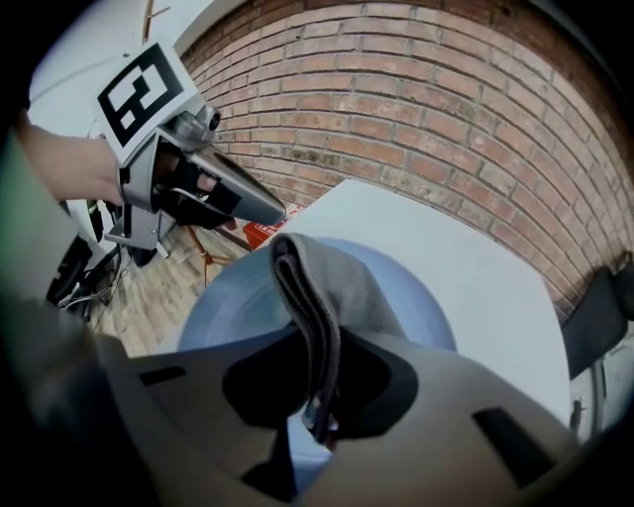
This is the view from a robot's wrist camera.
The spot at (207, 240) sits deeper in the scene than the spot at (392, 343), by 44.7 inches.
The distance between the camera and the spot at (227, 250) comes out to 45.6 inches.
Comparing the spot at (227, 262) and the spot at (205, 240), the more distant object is the spot at (205, 240).
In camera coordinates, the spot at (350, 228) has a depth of 10.8 inches.
